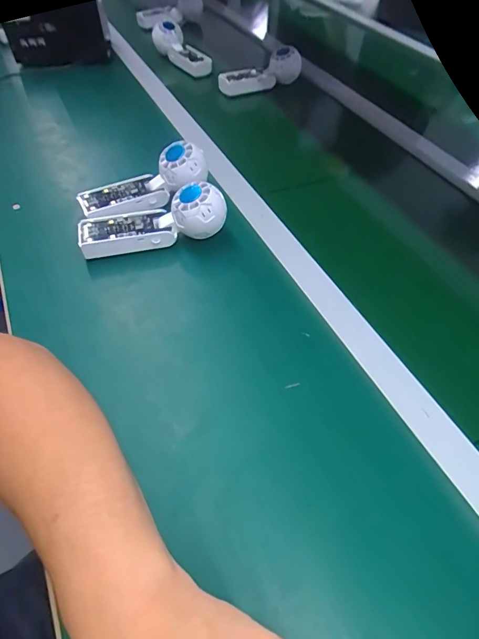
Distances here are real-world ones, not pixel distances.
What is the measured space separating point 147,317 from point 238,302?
0.316ft

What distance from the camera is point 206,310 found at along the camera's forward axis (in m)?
0.420

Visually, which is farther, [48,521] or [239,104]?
[239,104]

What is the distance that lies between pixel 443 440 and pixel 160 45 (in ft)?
3.128

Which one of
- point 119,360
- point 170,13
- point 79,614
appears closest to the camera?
point 79,614

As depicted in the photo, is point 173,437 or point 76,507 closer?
point 76,507

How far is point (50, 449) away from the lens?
242 millimetres

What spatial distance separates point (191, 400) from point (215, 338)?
7.1 cm

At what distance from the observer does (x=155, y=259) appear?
465mm

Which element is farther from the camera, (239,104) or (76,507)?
(239,104)

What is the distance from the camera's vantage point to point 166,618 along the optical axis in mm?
188

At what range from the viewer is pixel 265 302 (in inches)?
16.82

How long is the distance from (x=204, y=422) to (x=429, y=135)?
1438mm

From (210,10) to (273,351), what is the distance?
110.5 cm

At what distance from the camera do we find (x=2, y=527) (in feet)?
3.329

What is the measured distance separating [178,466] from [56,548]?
0.126 m

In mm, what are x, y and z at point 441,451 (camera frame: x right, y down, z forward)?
(176, 114, 342)

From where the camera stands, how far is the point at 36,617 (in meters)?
0.408

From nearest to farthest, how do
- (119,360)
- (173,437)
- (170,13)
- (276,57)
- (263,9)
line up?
(173,437), (119,360), (276,57), (170,13), (263,9)

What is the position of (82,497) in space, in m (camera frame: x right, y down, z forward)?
(-0.087, 0.099, 0.219)

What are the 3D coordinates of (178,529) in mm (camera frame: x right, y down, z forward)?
(-47, 163, 305)

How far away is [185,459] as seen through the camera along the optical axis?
32.6 cm

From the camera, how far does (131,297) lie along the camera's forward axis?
426mm
